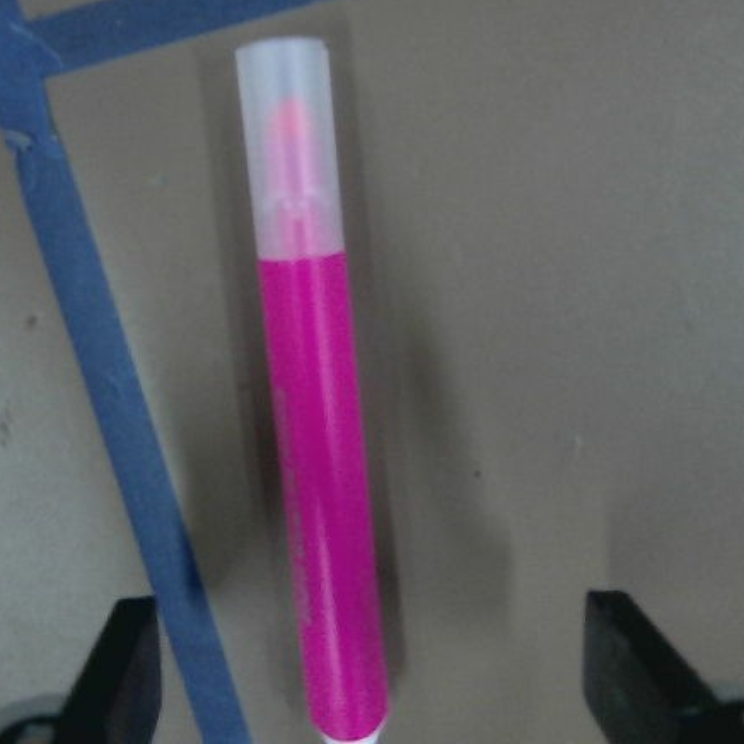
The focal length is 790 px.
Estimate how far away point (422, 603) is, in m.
0.163
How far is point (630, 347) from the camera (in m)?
0.152
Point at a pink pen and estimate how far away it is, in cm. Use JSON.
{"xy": [280, 70], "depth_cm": 13.2}
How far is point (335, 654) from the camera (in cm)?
14.8
